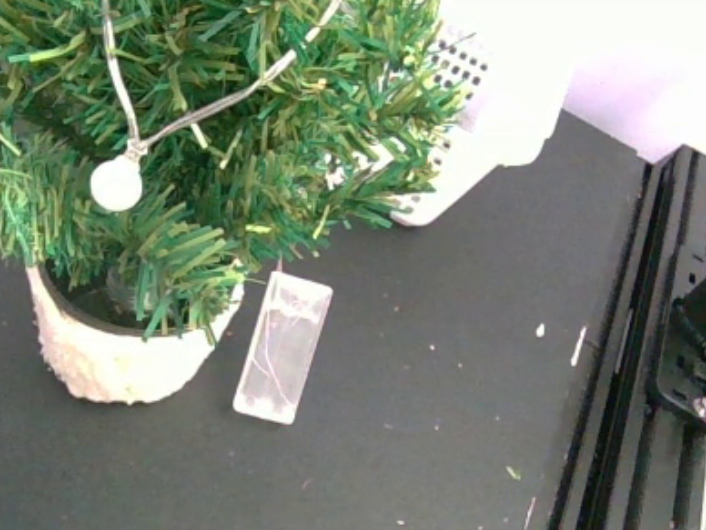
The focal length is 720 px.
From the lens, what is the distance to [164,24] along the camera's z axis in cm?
19.4

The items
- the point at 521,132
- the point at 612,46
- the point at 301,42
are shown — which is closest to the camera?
the point at 301,42

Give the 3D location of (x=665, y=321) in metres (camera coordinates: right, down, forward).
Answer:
(0.233, 0.044, 0.559)

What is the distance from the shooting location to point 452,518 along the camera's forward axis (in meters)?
0.382

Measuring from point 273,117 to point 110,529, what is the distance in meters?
0.203

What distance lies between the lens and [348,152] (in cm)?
26.5

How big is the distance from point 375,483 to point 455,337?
134 millimetres

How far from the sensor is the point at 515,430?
443 mm

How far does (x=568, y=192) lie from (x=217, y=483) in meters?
0.444

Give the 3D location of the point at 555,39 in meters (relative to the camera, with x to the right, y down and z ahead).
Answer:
(0.163, -0.182, 0.620)

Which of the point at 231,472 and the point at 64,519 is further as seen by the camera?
the point at 231,472

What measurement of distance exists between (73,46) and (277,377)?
0.710 feet

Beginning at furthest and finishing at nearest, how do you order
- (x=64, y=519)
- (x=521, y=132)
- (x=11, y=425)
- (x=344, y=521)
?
(x=521, y=132)
(x=344, y=521)
(x=11, y=425)
(x=64, y=519)

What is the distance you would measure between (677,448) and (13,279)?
1.415 feet

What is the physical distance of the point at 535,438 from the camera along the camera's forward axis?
446 millimetres

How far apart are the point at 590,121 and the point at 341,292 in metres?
0.494

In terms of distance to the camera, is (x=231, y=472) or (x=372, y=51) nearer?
(x=372, y=51)

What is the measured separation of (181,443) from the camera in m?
0.352

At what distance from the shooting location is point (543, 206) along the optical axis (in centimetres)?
63.2

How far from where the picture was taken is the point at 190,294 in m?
0.229

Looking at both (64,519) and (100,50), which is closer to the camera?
(100,50)

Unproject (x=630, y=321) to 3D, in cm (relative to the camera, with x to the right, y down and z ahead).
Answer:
(21.2, 4.5, 56.9)

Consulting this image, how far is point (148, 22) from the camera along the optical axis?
19.4 cm
